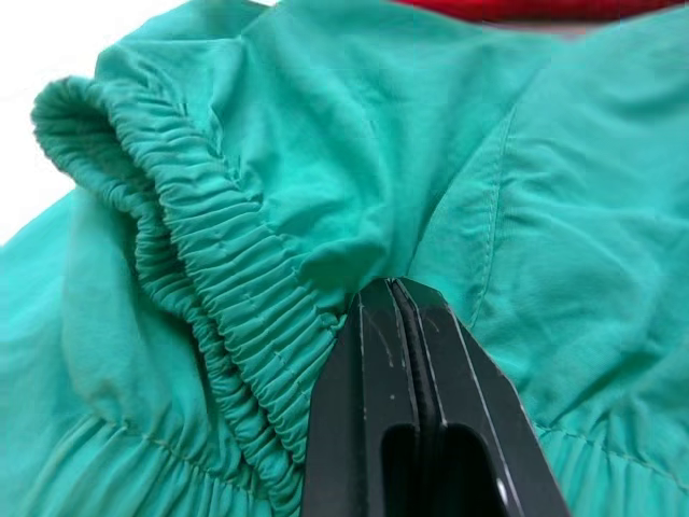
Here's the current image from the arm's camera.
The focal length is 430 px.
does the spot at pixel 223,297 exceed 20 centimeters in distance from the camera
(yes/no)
no
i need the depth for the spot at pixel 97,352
7.2 centimeters
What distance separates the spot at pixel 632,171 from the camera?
11.3 centimeters
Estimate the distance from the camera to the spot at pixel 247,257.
8.0 centimeters
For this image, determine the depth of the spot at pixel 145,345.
7.8 centimeters
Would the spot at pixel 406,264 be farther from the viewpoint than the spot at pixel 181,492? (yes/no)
yes
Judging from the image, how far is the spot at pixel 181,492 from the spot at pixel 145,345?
2.6 centimeters
